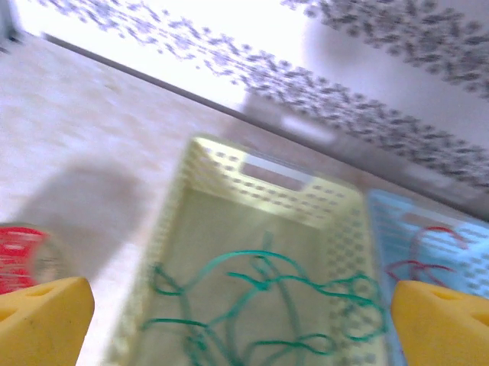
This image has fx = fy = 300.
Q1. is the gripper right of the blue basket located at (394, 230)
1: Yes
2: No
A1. 2

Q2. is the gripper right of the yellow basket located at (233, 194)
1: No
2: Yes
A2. 2

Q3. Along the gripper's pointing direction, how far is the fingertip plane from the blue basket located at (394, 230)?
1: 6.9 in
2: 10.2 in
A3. 2

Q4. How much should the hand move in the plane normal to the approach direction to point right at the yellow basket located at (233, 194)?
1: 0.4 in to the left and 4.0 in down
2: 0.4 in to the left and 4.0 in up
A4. 1

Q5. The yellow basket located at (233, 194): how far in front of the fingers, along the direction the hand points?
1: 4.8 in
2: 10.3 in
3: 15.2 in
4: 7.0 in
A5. 2

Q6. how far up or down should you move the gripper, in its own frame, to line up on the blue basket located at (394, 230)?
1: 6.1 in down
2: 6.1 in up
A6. 1

